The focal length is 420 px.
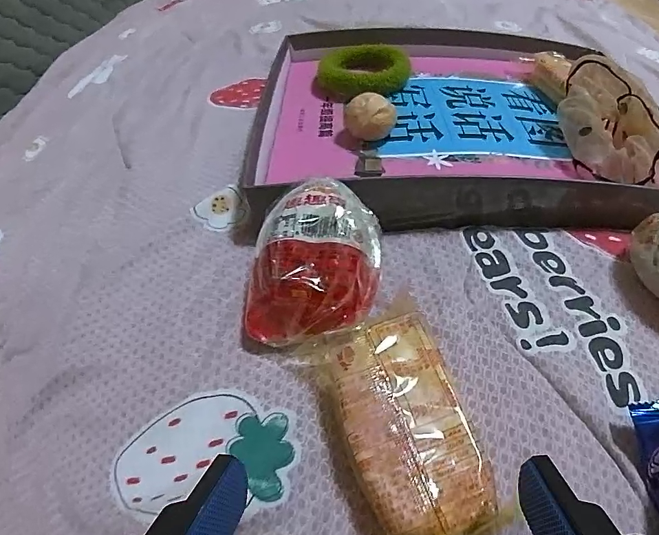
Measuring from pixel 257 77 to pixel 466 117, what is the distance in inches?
7.47

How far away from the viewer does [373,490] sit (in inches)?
4.59

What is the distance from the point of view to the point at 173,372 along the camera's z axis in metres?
0.17

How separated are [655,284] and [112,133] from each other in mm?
404

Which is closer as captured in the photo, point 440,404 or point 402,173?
point 440,404

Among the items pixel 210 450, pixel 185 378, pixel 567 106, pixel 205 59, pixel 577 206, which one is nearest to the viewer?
pixel 210 450

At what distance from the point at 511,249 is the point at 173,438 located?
185 mm

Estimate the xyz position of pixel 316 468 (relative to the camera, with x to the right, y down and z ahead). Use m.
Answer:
(-0.006, 0.071, 0.139)

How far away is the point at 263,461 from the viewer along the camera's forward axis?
143 millimetres

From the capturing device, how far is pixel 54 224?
25.3 cm

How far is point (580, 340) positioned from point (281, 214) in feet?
0.46

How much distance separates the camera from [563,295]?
182 mm

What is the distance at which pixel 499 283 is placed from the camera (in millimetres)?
194

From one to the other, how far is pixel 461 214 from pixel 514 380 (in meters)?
0.10

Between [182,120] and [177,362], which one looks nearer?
[177,362]

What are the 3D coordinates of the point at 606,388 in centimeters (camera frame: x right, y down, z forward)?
(11.5, 4.7, 14.5)

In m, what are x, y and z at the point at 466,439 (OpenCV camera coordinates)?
(0.042, 0.053, 0.120)

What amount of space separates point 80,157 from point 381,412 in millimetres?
325

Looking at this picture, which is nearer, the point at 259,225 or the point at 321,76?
the point at 259,225

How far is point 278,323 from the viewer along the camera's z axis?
165 millimetres

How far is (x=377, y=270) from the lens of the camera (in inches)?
7.02

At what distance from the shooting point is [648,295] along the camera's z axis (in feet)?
0.57

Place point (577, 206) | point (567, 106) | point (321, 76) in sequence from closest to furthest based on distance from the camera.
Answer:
point (577, 206) < point (567, 106) < point (321, 76)
